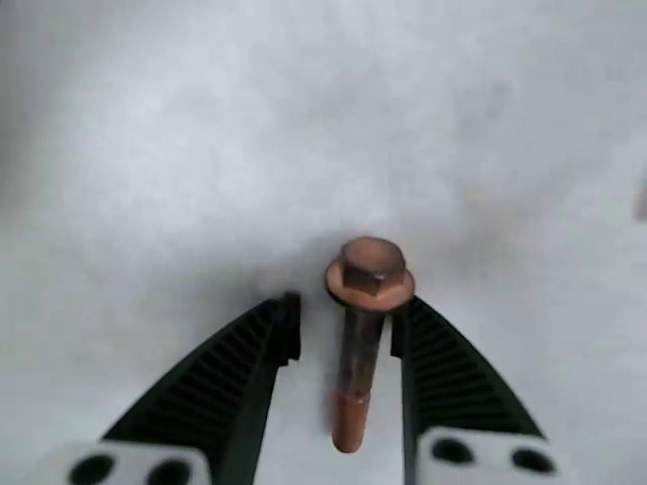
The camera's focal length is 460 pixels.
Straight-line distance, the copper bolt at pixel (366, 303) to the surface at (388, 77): 5.7 cm.
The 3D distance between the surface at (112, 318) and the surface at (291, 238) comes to 6.2 cm.
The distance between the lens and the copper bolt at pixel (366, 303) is 12.1 cm.
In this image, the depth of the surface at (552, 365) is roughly 15.4 cm.
